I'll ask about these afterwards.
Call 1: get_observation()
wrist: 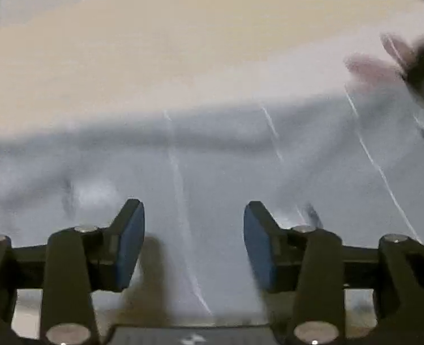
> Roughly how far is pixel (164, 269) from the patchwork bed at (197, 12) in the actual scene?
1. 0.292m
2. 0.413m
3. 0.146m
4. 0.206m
4. 0.206m
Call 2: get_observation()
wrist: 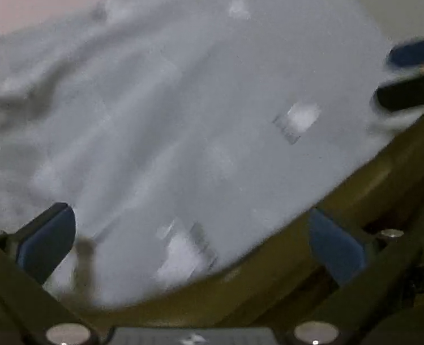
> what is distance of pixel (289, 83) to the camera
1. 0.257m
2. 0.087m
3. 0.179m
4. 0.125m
1. 0.257m
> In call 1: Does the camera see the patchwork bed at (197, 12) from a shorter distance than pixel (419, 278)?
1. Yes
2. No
2. No
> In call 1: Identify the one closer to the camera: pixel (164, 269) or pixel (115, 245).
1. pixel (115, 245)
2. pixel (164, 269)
1. pixel (115, 245)
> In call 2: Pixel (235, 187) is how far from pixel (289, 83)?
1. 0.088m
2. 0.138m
1. 0.088m
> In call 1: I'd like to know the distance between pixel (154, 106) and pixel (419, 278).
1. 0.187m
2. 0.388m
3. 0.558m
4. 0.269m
1. 0.187m
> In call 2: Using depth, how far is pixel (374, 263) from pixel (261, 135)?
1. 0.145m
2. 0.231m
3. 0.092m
1. 0.145m
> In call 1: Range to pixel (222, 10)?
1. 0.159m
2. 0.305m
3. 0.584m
2. 0.305m
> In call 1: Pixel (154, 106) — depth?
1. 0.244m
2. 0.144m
1. 0.244m
